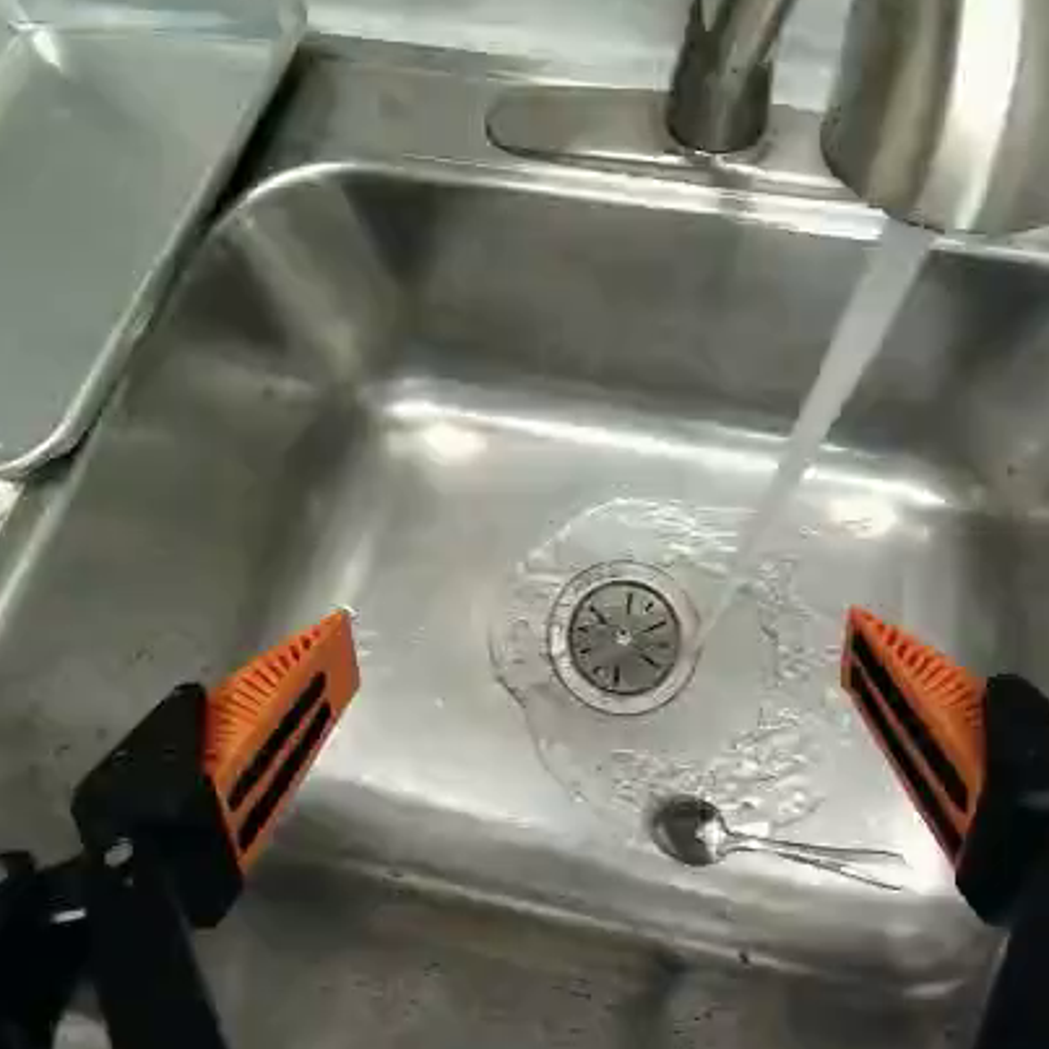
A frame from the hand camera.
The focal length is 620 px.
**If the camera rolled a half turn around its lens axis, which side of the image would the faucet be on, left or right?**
left

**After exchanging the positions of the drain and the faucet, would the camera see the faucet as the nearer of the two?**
no

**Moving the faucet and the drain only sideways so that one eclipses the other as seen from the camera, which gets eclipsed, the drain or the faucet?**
the drain

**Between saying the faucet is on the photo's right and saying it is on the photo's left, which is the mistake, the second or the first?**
the second

